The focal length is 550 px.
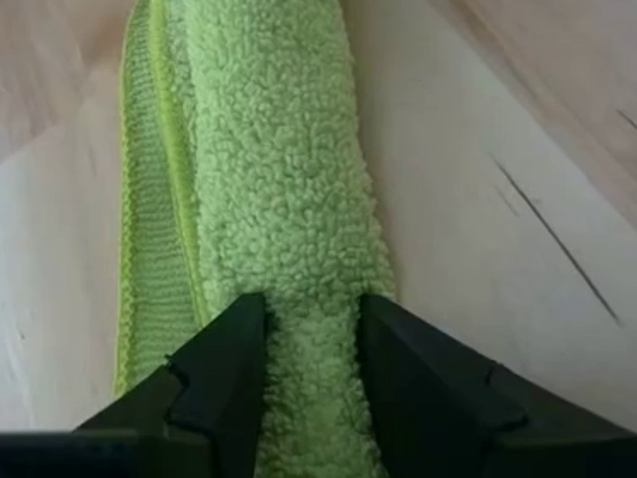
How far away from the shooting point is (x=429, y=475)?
76 millimetres

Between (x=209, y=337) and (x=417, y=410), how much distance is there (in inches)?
1.26

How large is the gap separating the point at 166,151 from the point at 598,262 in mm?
86

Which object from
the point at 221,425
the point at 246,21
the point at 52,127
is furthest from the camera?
the point at 52,127

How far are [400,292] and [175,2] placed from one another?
3.25 inches

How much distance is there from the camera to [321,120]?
0.11 meters

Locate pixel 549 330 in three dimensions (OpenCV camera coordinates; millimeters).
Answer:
(36, 14, 92)

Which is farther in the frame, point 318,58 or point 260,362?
point 318,58

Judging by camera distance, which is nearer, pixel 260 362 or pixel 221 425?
pixel 221 425

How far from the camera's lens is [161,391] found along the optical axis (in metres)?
0.07

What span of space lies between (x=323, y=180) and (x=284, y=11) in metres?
0.04

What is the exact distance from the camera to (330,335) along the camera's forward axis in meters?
0.10

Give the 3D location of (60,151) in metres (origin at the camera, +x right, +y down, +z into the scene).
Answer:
(-0.066, -0.023, 0.135)

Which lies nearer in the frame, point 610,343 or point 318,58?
point 610,343

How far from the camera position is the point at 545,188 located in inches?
3.85

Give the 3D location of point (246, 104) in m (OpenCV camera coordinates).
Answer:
(-0.014, -0.026, 0.107)

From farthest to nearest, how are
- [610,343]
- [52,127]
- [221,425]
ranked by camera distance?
[52,127] → [610,343] → [221,425]

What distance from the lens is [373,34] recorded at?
4.64 inches

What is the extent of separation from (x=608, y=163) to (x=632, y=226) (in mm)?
11

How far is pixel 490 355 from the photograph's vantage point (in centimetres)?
9.4

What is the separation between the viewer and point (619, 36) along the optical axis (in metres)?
0.10

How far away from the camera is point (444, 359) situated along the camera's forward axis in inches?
3.10

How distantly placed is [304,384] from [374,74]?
0.06 m
